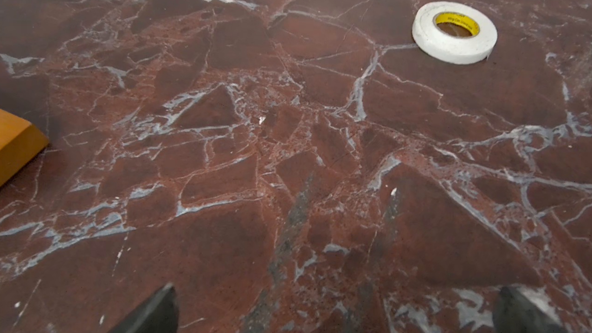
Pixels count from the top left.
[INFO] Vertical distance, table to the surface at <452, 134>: 0.000 m.
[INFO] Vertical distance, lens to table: 0.177 m.
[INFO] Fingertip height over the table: 0.071 m.
